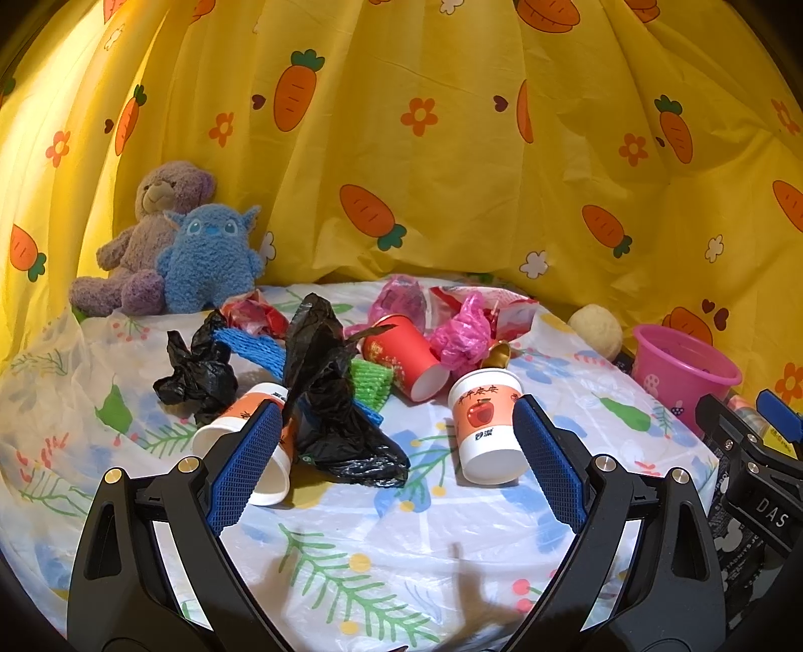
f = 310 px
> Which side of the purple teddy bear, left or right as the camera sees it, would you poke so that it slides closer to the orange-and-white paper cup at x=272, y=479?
Left
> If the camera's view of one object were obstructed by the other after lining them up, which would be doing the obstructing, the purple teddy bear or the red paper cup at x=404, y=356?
The red paper cup
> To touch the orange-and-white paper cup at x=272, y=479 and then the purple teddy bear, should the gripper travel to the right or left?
Left
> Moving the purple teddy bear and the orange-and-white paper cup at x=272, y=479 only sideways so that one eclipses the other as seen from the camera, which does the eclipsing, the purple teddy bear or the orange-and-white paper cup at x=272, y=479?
The orange-and-white paper cup
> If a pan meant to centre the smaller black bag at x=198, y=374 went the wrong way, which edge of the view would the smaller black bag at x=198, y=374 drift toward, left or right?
Left
